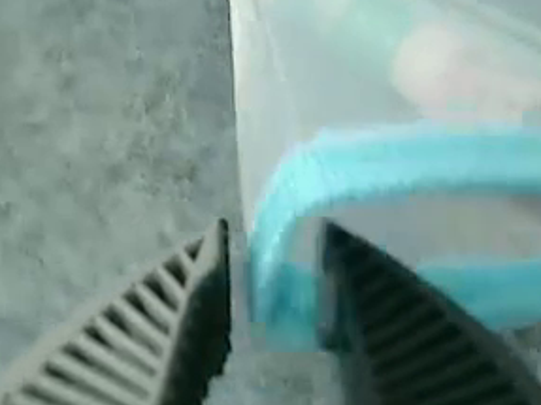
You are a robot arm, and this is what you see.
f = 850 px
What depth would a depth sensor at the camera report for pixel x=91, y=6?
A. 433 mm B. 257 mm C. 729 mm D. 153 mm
B
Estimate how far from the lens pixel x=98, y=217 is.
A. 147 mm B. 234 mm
B
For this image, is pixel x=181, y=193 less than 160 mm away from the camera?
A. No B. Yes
A
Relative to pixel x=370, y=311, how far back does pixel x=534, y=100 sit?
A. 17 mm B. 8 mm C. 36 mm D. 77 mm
D
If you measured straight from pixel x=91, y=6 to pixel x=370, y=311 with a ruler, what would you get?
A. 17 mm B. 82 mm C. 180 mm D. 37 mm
C
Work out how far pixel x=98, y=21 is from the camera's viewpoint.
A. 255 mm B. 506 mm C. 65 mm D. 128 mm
A
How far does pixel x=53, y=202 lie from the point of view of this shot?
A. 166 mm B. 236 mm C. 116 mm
B
